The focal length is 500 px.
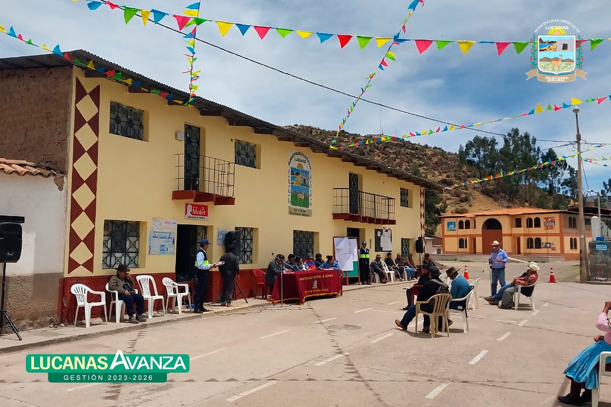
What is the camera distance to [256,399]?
5586 millimetres

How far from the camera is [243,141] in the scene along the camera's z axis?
15828mm

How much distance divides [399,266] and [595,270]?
9063mm

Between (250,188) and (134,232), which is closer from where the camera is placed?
(134,232)

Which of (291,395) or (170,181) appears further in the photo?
(170,181)

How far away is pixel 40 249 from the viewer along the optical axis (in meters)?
9.90

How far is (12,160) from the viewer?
10109 millimetres

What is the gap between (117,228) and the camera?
1170 cm

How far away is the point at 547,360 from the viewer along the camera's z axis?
7.61 m

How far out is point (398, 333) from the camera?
977cm

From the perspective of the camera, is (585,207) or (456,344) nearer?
(456,344)

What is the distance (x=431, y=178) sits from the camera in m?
71.5

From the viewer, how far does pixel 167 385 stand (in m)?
6.27

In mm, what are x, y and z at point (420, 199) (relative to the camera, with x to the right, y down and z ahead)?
(6633, -253, 29031)

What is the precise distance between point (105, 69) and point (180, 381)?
279 inches

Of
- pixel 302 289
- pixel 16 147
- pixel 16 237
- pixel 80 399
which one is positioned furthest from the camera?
pixel 302 289

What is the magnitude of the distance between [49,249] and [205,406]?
630 centimetres

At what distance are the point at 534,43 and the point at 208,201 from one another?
27.5 feet

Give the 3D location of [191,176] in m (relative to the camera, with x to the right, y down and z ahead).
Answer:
(-3.14, -0.75, 13.91)

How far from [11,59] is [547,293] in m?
17.7

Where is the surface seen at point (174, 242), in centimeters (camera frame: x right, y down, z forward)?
(-338, 100, 1297)

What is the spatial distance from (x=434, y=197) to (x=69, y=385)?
60.4 m

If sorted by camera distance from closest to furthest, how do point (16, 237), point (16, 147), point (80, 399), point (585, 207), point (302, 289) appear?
point (80, 399) < point (16, 237) < point (16, 147) < point (302, 289) < point (585, 207)
